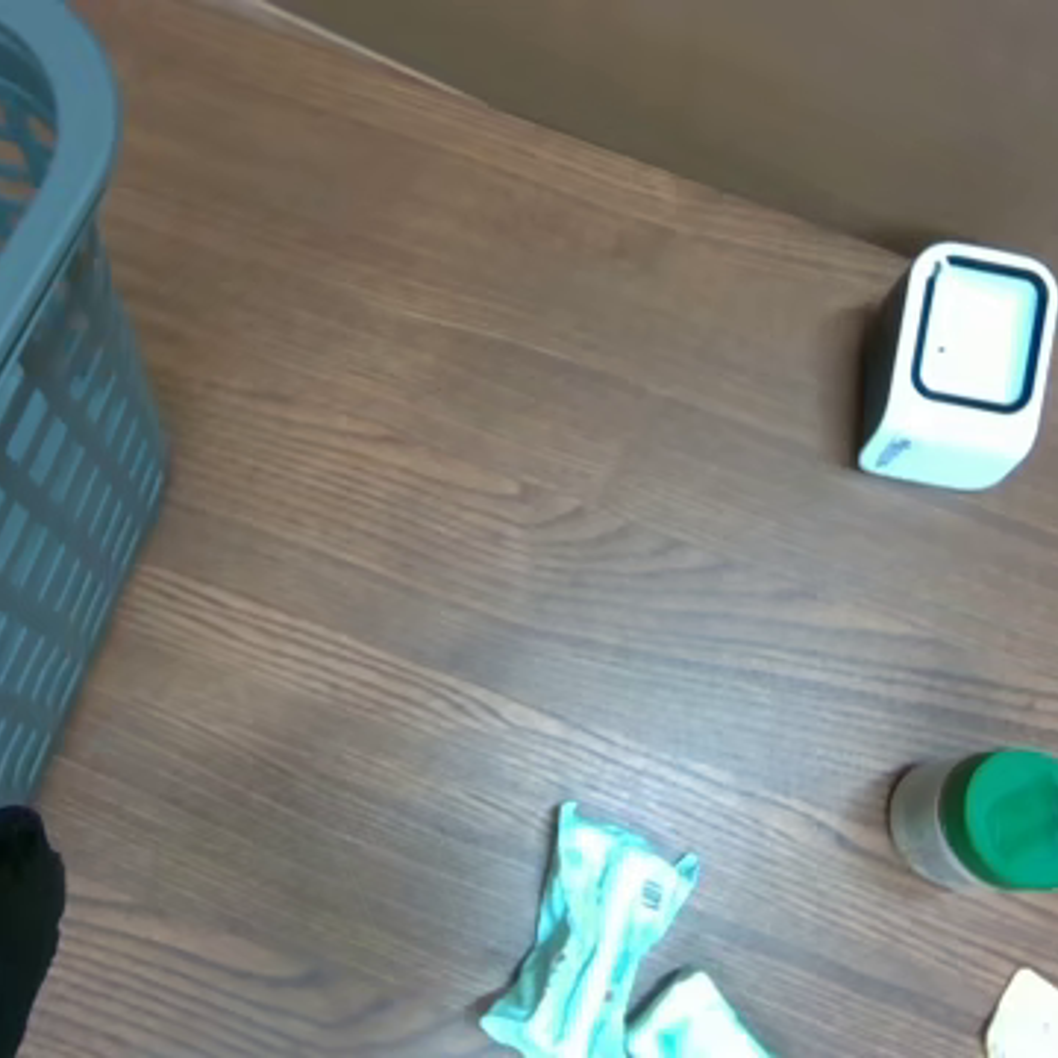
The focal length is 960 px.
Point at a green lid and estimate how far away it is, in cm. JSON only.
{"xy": [1015, 803], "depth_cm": 45.3}
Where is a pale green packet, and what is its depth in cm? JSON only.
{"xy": [615, 894], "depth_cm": 47.6}
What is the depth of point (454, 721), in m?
0.523
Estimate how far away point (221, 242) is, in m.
0.600
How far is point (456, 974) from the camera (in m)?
0.483
